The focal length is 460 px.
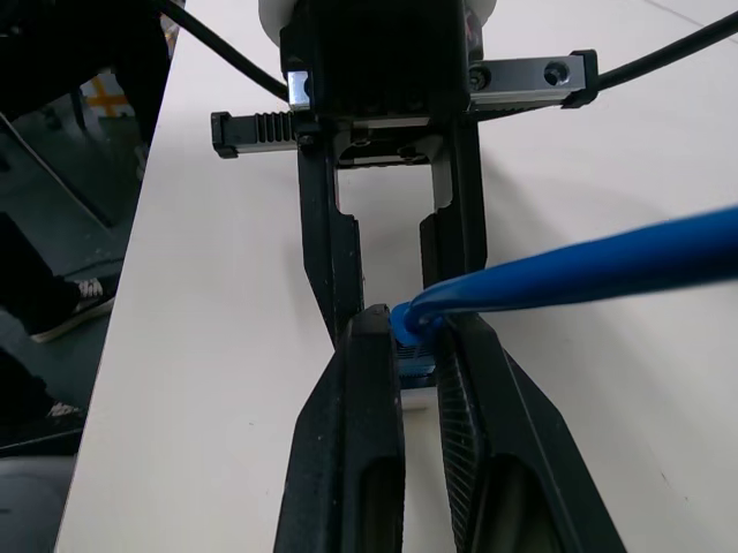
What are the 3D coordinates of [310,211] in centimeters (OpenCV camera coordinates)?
(-1.4, -1.7, 12.2)

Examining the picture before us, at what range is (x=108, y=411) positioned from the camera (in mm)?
166

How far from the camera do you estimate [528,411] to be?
6.4 centimetres

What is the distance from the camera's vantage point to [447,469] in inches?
2.96

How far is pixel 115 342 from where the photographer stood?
0.186 meters

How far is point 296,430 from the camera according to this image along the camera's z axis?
0.216 feet

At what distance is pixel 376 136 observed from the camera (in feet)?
0.412

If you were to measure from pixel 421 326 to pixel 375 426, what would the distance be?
0.079 ft

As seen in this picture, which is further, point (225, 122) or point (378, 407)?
point (225, 122)

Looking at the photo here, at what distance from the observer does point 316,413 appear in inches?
2.64

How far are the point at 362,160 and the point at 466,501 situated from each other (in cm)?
11.0

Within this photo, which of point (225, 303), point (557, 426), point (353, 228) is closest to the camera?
point (557, 426)

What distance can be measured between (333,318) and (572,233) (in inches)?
5.04

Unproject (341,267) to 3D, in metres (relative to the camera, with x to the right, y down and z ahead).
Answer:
(-0.005, -0.002, 0.119)

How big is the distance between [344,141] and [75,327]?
3.706 feet

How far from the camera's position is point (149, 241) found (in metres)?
0.221

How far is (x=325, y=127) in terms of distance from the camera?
0.376 ft

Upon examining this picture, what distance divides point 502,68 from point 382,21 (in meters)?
0.037

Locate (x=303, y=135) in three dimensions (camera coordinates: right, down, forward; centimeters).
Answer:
(-1.5, -3.6, 11.7)

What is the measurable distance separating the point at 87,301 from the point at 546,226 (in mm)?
1070

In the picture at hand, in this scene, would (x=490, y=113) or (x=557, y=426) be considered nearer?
(x=557, y=426)

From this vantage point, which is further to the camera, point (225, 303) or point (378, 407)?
point (225, 303)

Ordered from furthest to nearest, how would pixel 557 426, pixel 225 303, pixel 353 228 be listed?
pixel 225 303 → pixel 353 228 → pixel 557 426
